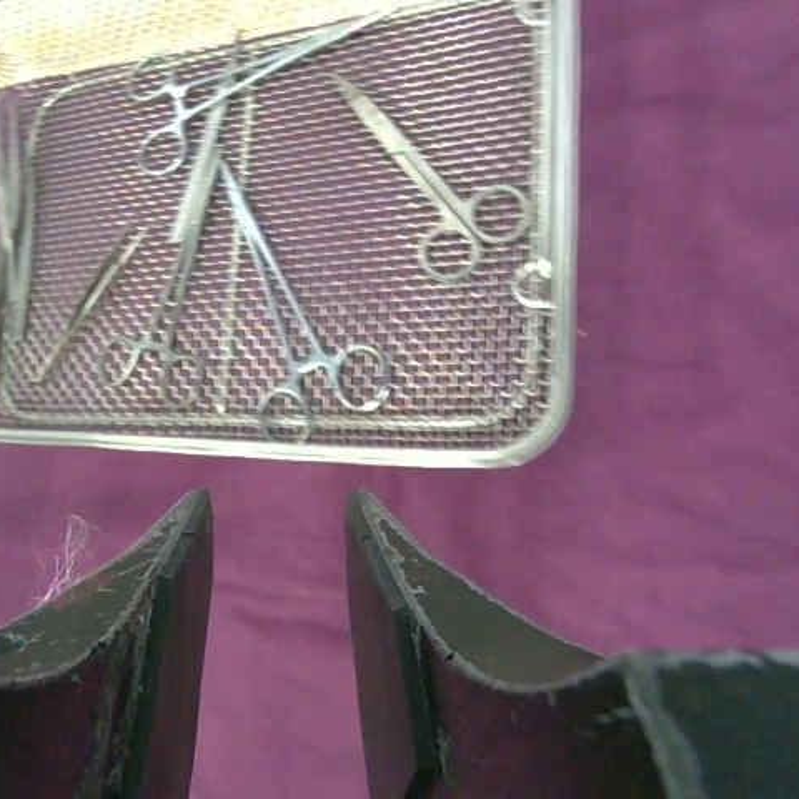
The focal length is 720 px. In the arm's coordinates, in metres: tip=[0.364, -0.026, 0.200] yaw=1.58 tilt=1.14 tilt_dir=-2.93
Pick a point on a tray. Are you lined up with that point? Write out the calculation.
Tray: pixel (461, 67)
Going straight down, the gripper lands at: (453, 539)
Gap right in the picture ≈ 0.017 m
Gap up in the picture ≈ 0.223 m
Picture right, in the arm's axes = (cos(yaw), sin(yaw)) = (cos(1.58), sin(1.58)) = (-0.009, 1.000)
Picture up, in the arm's axes = (-sin(yaw), cos(yaw)) = (-1.000, -0.009)
Move = gap right × picture right + gap up × picture up = 0.017 × (-0.009, 1.000) + 0.223 × (-1.000, -0.009) = (-0.223, 0.015) m
Goal = tip + move = (0.364, -0.026) + (-0.223, 0.015) = (0.141, -0.011) m
Distance to move = √((-0.223)² + 0.015²) = 0.224 m
Lined up (within 0.02 m)? 0.224 ≥ 0.02, so no
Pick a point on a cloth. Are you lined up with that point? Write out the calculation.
Cloth: pixel (756, 503)
Going straight down, the gripper lands at: (453, 539)
Gap right in the picture ≈ 0.116 m
Gap up in the picture ≈ 0.012 m
Picture right, in the arm's axes = (cos(yaw), sin(yaw)) = (cos(1.58), sin(1.58)) = (-0.009, 1.000)
Picture up, in the arm's axes = (-sin(yaw), cos(yaw)) = (-1.000, -0.009)
Move = gap right × picture right + gap up × picture up = 0.116 × (-0.009, 1.000) + 0.012 × (-1.000, -0.009) = (-0.013, 0.116) m
Goal = tip + move = (0.364, -0.026) + (-0.013, 0.116) = (0.351, 0.090) m
Distance to move = √((-0.013)² + 0.116²) = 0.117 m
Lined up (within 0.02 m)? 0.117 ≥ 0.02, so no
